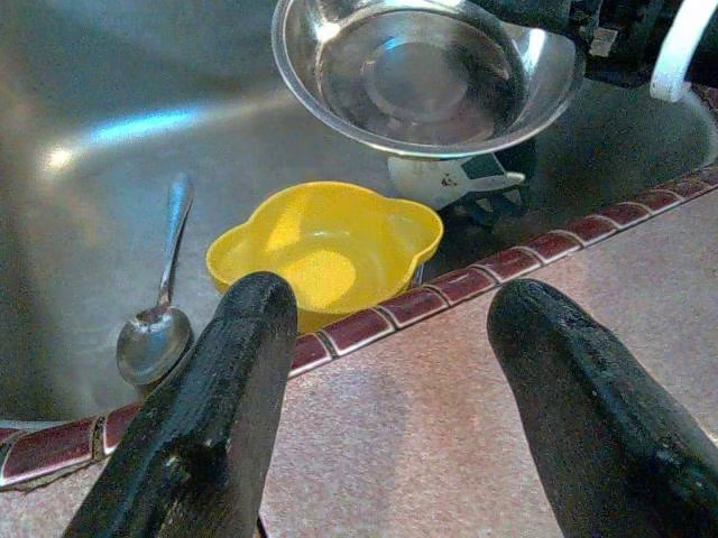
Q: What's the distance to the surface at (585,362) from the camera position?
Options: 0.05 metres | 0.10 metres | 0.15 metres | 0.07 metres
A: 0.07 metres
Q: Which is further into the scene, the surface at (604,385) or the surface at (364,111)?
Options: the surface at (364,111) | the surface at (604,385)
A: the surface at (364,111)
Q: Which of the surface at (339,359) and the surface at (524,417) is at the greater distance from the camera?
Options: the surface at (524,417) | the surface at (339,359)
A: the surface at (339,359)
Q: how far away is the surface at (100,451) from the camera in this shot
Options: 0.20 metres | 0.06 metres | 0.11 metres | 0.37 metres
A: 0.11 metres
